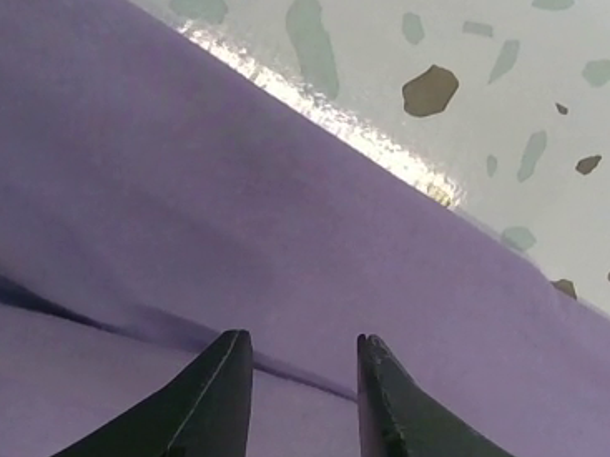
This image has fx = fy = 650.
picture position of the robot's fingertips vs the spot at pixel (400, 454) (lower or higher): Higher.
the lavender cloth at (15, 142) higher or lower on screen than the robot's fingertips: Higher.
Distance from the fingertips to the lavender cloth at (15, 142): 9.1 cm.
